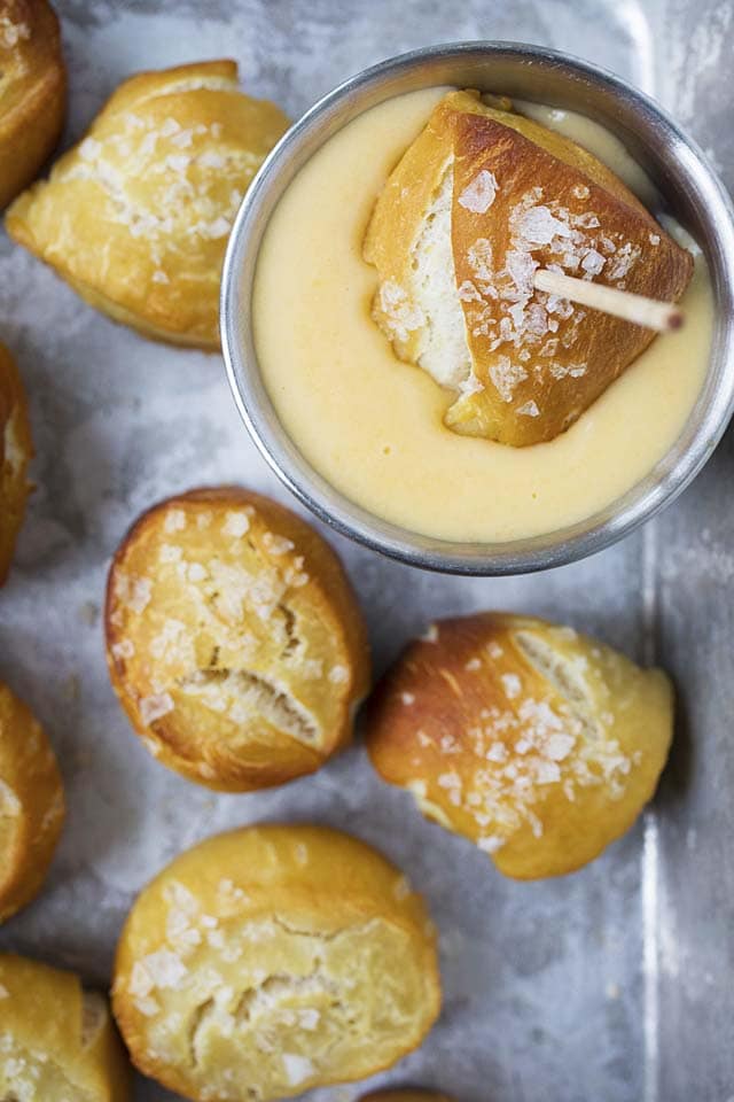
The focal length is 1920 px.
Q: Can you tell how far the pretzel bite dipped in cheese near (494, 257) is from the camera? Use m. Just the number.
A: 0.258
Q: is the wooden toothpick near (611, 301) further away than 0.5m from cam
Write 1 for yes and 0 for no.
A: 0
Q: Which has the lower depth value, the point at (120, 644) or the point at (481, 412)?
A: point at (481, 412)
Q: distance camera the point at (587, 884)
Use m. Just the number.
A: 0.337
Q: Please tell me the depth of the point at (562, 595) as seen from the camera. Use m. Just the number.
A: 0.334
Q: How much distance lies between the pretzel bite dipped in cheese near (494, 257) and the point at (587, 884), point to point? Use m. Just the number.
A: 0.127
